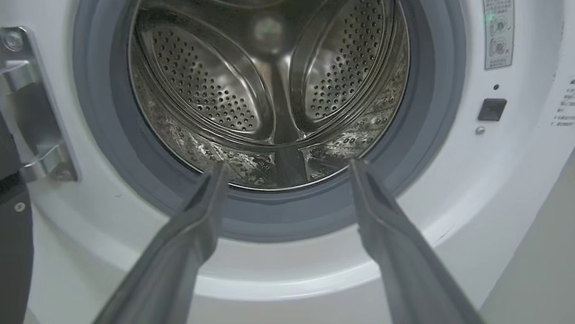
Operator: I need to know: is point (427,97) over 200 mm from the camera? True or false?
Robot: True.
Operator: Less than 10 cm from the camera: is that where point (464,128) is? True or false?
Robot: False.
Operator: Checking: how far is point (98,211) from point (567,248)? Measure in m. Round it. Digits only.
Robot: 1.05
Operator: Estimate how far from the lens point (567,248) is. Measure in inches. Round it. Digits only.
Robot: 30
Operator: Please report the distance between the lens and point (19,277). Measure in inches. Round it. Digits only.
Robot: 10
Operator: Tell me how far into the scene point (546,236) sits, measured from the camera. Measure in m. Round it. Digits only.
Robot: 0.81
